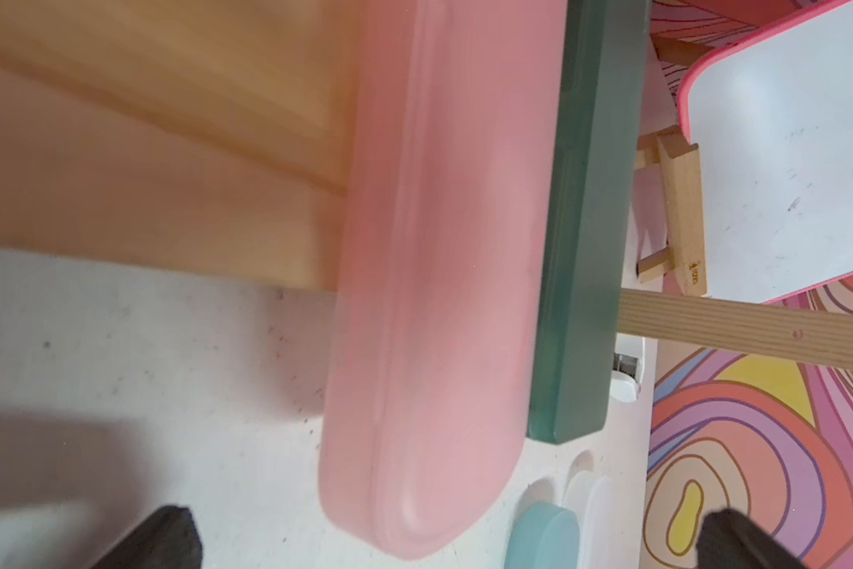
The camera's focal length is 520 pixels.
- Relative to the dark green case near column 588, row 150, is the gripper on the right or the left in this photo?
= left
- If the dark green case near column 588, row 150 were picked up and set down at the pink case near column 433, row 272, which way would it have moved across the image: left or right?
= left
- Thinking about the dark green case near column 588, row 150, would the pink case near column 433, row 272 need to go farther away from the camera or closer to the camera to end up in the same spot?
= farther
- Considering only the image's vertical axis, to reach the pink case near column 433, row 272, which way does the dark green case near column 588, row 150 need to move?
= down
